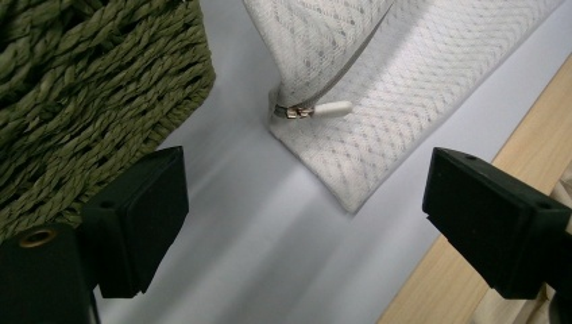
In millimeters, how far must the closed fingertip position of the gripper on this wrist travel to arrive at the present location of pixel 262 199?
39

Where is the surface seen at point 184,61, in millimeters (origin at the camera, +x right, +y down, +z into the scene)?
(-41, -40, 116)

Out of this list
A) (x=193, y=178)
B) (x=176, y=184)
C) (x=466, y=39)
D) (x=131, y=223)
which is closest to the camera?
(x=131, y=223)

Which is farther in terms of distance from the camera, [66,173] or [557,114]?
[557,114]

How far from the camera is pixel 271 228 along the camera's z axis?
137 mm

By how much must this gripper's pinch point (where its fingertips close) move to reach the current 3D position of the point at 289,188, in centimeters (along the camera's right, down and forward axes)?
(-0.8, 1.1, 3.1)

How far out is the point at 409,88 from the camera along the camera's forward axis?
0.161m

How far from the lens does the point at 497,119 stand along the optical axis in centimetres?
16.2

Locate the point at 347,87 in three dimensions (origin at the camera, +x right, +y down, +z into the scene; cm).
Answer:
(3.3, -4.1, 15.8)

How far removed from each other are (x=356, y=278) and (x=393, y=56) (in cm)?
12.1

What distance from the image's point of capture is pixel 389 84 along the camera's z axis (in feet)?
0.527

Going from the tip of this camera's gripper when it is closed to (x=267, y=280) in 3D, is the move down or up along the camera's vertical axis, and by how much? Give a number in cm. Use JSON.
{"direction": "down", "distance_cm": 5.1}

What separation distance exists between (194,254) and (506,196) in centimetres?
11.7

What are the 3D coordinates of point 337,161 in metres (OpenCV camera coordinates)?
(0.026, 0.000, 0.145)

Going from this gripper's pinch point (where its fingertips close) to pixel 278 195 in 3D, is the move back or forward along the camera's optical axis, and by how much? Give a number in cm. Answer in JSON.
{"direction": "forward", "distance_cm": 2.9}

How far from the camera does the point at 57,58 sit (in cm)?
7.2

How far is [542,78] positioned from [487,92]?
0.039 m

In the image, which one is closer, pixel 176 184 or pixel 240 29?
pixel 176 184

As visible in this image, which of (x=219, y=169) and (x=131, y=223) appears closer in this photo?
(x=131, y=223)

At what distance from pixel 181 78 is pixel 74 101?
46mm

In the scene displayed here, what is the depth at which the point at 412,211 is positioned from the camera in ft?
0.476

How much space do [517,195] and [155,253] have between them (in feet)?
0.298

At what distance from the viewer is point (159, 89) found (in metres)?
0.119

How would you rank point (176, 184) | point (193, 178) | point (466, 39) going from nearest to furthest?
point (176, 184), point (193, 178), point (466, 39)

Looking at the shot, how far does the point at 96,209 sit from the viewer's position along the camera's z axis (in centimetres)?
6.2

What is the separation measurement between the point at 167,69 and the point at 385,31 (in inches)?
4.81

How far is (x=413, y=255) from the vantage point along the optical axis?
0.139 metres
